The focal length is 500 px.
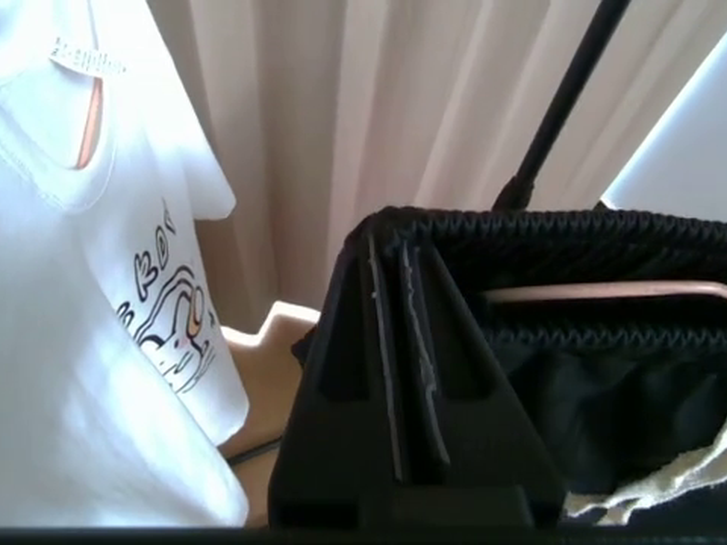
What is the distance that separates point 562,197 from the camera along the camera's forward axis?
119.0 cm

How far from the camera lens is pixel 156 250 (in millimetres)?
392

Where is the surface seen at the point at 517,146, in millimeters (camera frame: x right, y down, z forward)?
(293, -242, 950)

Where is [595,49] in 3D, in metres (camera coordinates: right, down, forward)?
(0.136, -0.131, 0.292)

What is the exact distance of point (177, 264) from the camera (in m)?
0.438

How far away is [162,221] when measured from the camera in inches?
15.51

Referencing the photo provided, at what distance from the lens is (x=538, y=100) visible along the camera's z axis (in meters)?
0.843

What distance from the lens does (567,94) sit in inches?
13.09

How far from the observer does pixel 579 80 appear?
313 millimetres

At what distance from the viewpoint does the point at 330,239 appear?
99.7cm

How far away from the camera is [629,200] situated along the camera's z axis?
1248mm
